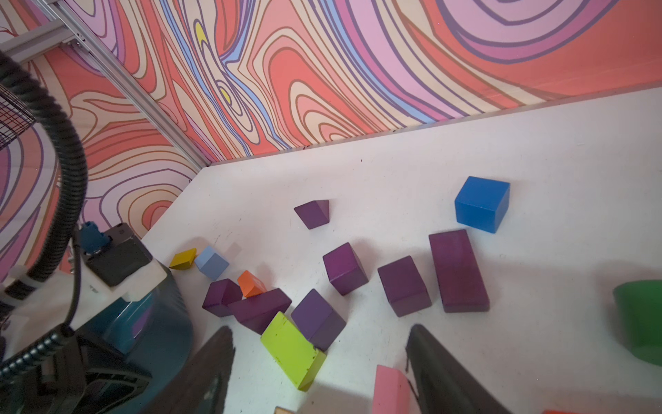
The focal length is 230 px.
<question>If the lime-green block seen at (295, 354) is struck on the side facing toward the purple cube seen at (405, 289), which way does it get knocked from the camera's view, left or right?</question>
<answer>left</answer>
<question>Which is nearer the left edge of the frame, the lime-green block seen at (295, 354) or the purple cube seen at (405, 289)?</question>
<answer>the lime-green block</answer>
